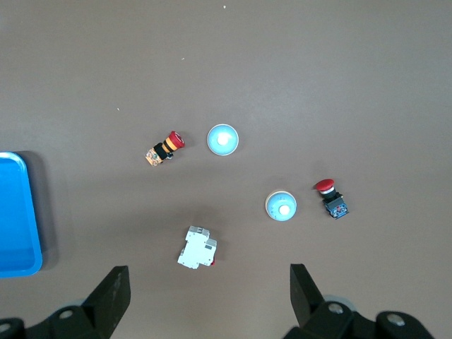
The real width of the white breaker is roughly six centimetres.
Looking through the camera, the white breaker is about fifty-six centimetres away.
